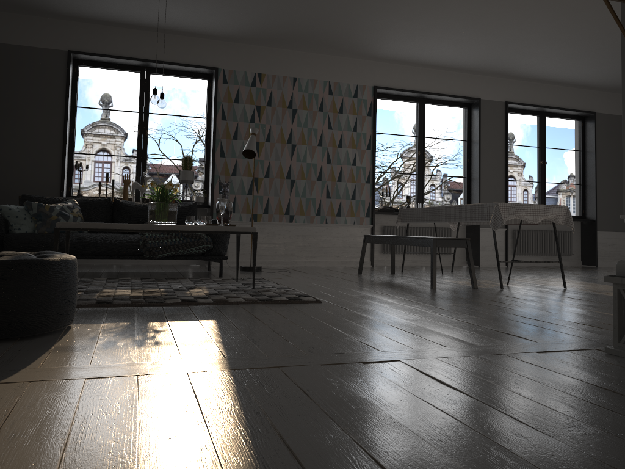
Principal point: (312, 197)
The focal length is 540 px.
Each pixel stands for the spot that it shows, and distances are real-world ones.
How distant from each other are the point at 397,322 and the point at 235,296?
4.11 feet

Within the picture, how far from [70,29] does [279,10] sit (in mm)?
2643

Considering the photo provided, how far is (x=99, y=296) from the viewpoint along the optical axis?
3.57 m

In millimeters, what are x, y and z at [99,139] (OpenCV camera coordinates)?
(-14063, -3835, 35701)

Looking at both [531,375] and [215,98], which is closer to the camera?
[531,375]

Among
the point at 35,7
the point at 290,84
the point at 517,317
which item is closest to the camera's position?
the point at 517,317

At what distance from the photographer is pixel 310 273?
6232 mm

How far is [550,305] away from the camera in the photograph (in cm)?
383

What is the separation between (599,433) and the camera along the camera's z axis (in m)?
1.33

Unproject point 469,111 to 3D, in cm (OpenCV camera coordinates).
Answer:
(252, -138, 865)

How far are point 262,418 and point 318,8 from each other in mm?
5449

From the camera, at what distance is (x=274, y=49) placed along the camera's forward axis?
24.5ft

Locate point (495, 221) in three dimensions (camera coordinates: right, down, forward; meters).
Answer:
(1.65, 0.22, 4.87)

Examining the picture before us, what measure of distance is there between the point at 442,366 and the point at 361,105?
617 cm

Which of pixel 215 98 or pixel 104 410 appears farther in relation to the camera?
pixel 215 98

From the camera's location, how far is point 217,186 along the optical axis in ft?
23.3

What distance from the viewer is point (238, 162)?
7.22 m

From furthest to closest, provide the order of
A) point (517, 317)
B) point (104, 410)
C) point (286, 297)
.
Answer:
point (286, 297)
point (517, 317)
point (104, 410)

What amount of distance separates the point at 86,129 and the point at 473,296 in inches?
1398

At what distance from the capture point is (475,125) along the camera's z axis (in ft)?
27.9

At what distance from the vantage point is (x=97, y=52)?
6.73 m

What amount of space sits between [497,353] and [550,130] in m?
50.0
